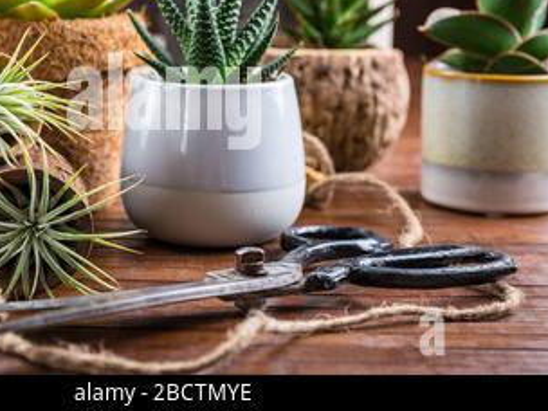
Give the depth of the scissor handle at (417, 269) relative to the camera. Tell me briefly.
I'd say 61.1 cm.
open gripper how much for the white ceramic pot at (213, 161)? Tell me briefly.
Probably around 7.6 cm.
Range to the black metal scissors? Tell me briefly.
58.0 cm.
